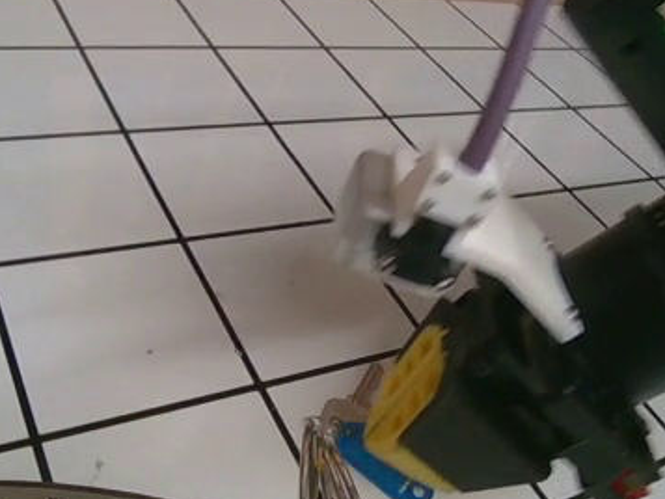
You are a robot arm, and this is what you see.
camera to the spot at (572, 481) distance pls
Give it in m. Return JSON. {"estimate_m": 0.343}
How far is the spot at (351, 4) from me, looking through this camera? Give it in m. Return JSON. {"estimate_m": 0.695}
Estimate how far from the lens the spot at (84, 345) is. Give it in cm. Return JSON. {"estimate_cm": 32.0}
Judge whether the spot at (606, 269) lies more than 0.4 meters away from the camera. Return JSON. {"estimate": false}
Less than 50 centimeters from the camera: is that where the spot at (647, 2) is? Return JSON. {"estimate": true}
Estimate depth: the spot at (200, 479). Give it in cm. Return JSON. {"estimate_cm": 28.7}
